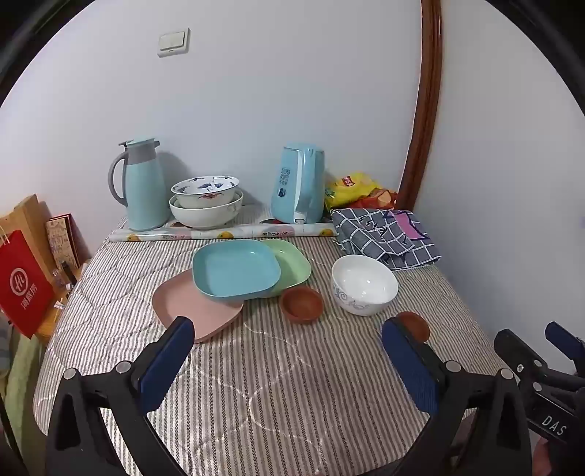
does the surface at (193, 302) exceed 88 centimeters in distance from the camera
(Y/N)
N
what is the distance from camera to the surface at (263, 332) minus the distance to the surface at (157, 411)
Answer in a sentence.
The depth of the surface at (263, 332) minus the depth of the surface at (157, 411) comes out to 13.2 centimeters.
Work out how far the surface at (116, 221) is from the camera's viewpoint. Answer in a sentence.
The z-distance from the camera to the surface at (116, 221) is 60.5 centimeters.
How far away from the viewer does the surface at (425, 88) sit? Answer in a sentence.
Seen from the camera, the surface at (425, 88) lies at a depth of 49.0 centimeters.
